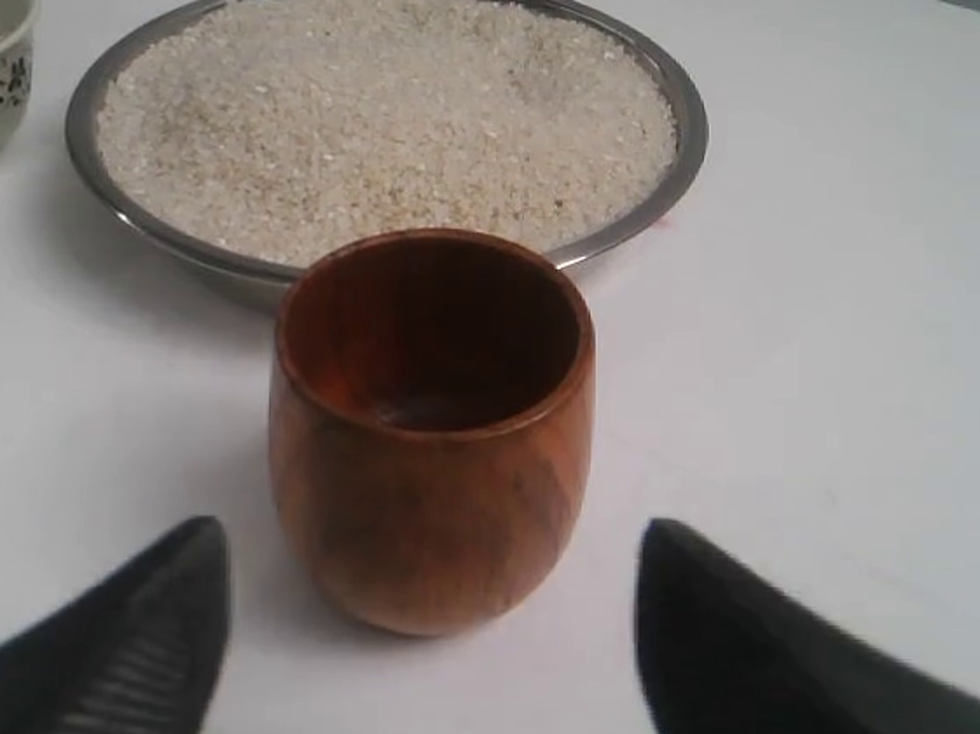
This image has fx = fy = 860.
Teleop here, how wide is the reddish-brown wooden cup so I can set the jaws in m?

0.067 metres

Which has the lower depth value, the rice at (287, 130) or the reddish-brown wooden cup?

the reddish-brown wooden cup

